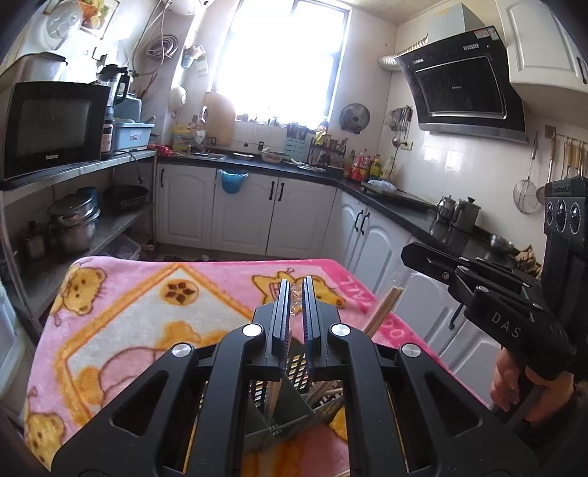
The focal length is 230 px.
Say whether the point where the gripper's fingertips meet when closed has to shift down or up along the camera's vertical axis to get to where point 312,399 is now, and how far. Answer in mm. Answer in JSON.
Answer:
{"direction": "down", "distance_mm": 151}

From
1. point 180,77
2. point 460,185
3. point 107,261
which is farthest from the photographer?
point 180,77

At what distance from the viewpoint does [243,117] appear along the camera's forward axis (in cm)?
179.1

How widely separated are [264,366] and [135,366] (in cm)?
34.3

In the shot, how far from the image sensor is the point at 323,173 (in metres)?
1.65

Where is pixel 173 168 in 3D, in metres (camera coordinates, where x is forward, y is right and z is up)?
(1.301, -0.793, 0.435)

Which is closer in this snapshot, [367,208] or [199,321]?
[199,321]

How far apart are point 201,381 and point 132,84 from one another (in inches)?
75.88

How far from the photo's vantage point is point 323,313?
0.298 feet

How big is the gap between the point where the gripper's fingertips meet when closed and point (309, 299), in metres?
0.03

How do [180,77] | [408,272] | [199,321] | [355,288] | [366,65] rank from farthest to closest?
[366,65] > [180,77] > [408,272] > [355,288] > [199,321]

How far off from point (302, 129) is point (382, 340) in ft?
6.16

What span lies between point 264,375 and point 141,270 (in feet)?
1.80

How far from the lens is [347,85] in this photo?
1771mm

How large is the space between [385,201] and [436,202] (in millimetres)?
538

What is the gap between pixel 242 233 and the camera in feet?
5.17

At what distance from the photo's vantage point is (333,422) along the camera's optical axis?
244 mm

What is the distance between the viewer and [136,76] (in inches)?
40.93

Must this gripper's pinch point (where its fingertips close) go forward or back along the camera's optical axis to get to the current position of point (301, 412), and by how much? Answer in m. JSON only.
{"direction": "forward", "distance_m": 0.054}

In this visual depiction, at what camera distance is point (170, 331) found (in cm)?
34.2

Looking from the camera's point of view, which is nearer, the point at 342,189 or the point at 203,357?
the point at 203,357

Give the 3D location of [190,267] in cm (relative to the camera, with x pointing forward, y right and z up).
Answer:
(54.5, -27.0, -8.7)

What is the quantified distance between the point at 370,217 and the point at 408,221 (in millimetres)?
333

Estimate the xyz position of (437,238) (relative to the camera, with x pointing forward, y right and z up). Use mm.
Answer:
(662, 491, -16)

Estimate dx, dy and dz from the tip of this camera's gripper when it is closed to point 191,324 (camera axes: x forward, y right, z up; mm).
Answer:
(242, -193, -137)

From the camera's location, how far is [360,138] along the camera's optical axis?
195.2cm

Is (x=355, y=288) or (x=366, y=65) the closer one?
(x=355, y=288)
